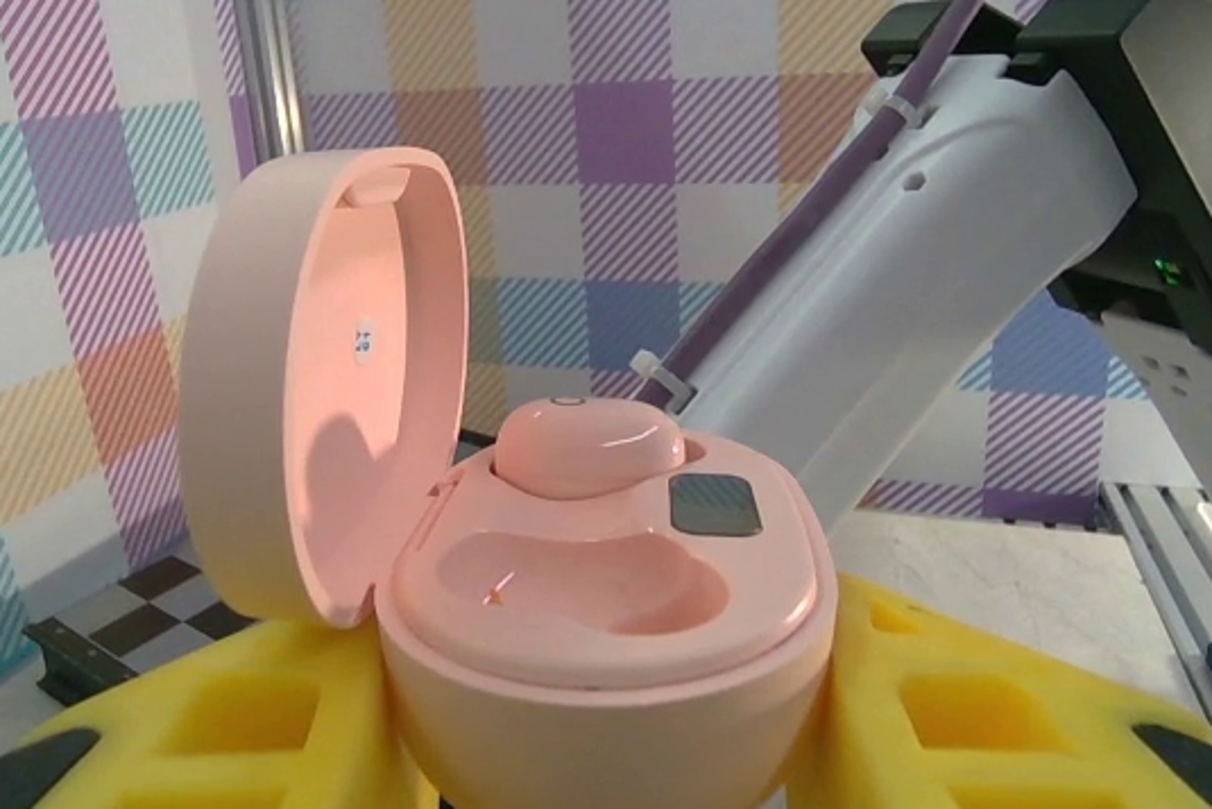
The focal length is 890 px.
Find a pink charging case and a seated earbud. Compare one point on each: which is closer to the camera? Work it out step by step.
Pink charging case: at (608, 665), depth ≈ 5.9 cm
Seated earbud: at (562, 449), depth ≈ 8.9 cm
Comparison: 5.9 < 8.9
Closer: pink charging case
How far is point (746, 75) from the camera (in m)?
0.731
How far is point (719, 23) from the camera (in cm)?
72.6
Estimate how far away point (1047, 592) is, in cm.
59.6
